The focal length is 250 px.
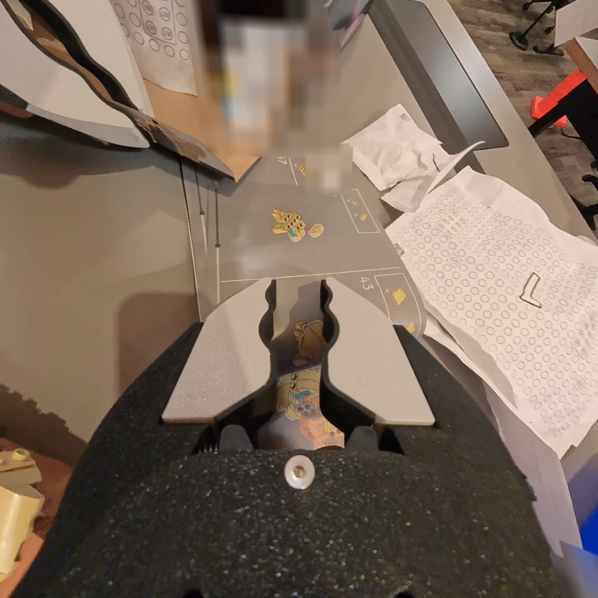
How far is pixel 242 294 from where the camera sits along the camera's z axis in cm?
11.1

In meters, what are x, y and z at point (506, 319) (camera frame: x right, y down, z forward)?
(0.157, 0.015, 0.189)

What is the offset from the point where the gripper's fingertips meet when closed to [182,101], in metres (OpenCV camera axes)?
(-0.085, -0.136, 0.041)

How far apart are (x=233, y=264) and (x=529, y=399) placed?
23.8 cm

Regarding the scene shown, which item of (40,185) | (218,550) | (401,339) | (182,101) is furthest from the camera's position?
(182,101)

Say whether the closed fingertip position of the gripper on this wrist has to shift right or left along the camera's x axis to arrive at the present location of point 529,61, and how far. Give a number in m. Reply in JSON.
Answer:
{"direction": "right", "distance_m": 2.365}

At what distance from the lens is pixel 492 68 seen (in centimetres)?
226.3

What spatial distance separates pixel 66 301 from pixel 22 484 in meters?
0.089

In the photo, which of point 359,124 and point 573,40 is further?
point 573,40

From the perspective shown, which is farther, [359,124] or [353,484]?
[359,124]

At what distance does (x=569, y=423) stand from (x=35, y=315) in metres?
0.372

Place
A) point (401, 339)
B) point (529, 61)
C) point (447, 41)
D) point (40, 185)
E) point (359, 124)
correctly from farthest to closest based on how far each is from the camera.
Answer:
1. point (529, 61)
2. point (447, 41)
3. point (359, 124)
4. point (40, 185)
5. point (401, 339)

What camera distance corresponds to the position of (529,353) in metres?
0.189

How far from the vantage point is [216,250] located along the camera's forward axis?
0.154m

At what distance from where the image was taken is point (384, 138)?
232mm

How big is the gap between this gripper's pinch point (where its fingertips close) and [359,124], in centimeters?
20.8

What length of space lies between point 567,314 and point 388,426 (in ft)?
0.736

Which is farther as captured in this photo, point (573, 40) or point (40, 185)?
point (573, 40)

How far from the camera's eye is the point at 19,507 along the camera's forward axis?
0.079 metres

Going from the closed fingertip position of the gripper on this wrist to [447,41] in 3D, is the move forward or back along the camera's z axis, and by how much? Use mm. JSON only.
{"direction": "forward", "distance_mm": 214}

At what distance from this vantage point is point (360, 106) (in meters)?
0.261

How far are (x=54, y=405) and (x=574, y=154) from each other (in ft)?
11.948

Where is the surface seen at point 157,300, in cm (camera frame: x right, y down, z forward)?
(-8.6, 0.1, 15.2)

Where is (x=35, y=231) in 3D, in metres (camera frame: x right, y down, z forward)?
(-0.150, -0.039, 0.143)

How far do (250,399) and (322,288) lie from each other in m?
0.067

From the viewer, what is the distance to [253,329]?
0.091 metres

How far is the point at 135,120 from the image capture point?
0.140 m
